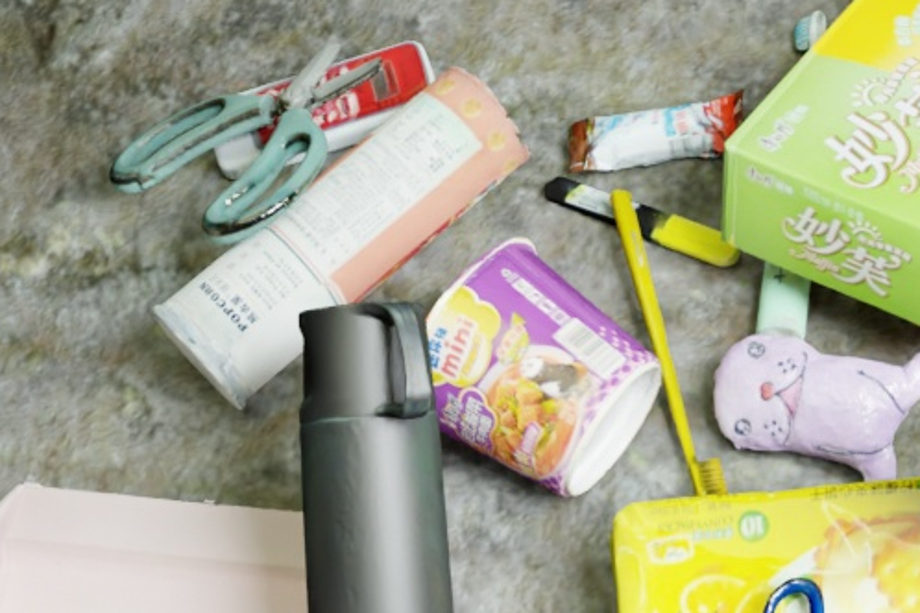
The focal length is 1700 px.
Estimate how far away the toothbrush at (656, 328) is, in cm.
89.5
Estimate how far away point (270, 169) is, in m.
0.949
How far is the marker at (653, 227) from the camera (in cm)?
94.4
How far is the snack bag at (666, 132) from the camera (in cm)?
96.3
